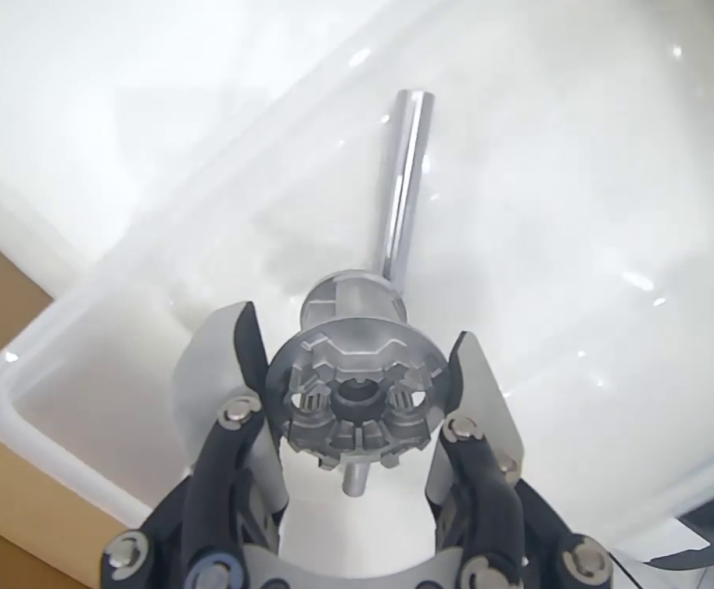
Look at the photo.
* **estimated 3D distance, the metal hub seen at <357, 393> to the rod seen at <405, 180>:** 10 cm.
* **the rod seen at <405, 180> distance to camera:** 17 cm.
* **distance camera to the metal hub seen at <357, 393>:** 11 cm.
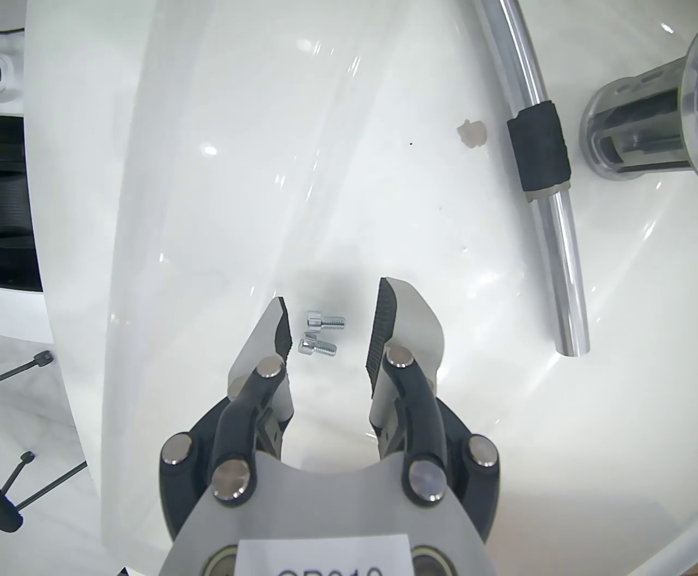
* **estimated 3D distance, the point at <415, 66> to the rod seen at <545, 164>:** 7 cm.
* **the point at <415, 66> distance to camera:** 11 cm.
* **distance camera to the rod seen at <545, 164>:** 10 cm.
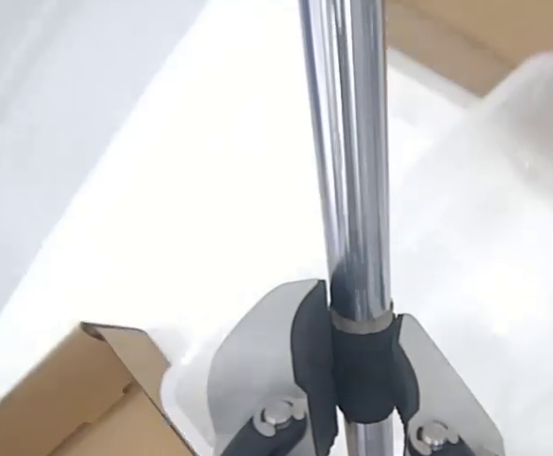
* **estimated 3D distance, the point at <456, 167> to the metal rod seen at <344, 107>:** 25 cm.
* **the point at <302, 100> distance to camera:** 37 cm.
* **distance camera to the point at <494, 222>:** 31 cm.
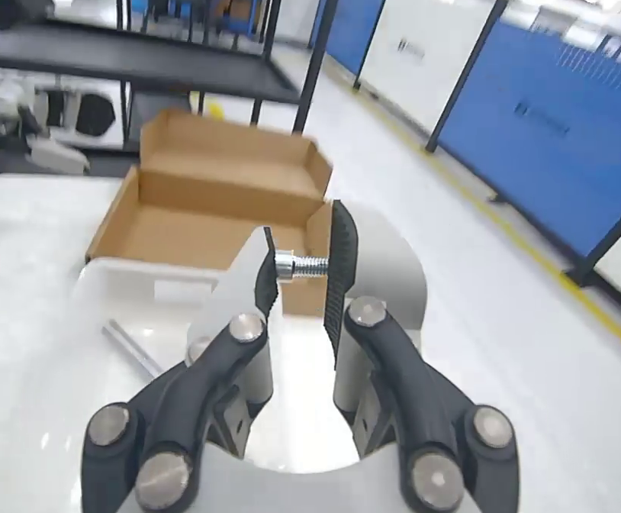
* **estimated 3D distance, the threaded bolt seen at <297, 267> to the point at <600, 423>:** 144 cm.
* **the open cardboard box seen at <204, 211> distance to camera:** 60 cm.
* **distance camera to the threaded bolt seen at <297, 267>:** 12 cm.
